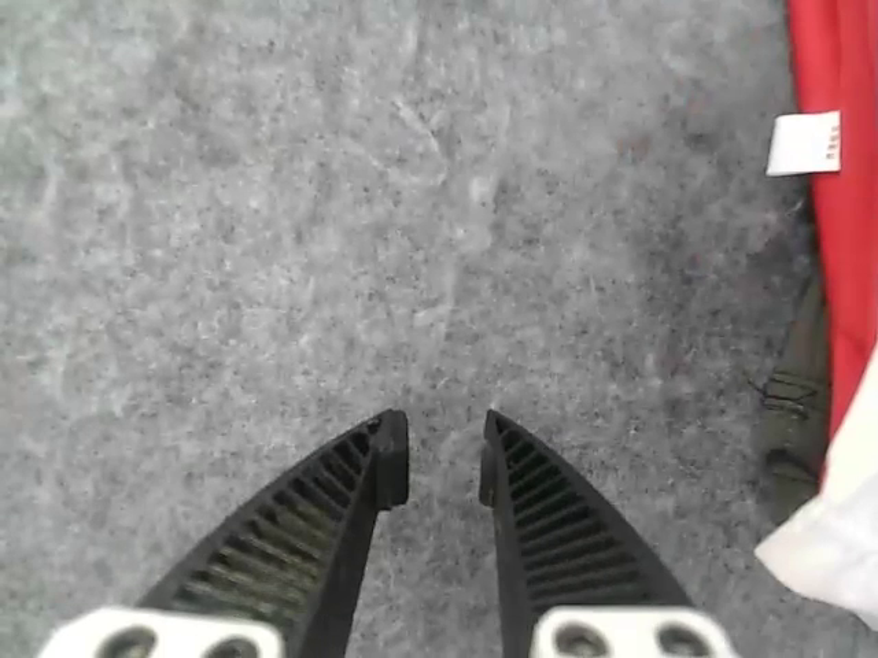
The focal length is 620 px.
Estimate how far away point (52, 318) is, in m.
0.124
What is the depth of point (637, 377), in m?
0.140
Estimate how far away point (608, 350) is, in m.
0.140
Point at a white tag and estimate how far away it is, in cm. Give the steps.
Pixel: (805, 140)
Edges: (772, 146), (840, 141)
Size in pixels = √((840 - 772)² + (146 - 141)²) = 68 px
Actual size ≈ 1.5 cm
Depth = focal length · actual size / size in pixels = 620 · 1.5 / 68 = 13.7 cm
